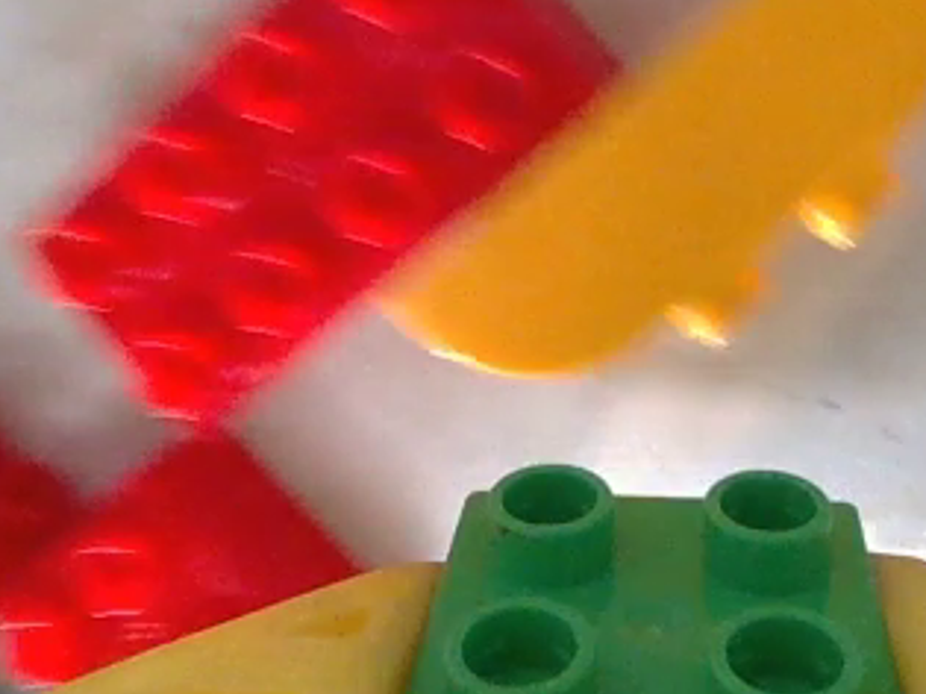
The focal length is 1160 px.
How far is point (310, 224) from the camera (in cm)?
12.2
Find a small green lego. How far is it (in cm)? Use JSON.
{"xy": [648, 674], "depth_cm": 7.5}
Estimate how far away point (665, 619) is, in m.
0.08
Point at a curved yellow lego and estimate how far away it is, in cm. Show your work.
Position in the image: (724, 142)
Endpoints: (641, 69), (780, 237)
Span in pixels = √((780 − 641)² + (237 − 69)²) = 218 px
Physical span ≈ 1.9 cm
Depth = focal length × physical span ÷ span in pixels = 1160 × 1.9 ÷ 218 = 10.1 cm
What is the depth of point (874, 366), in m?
0.14
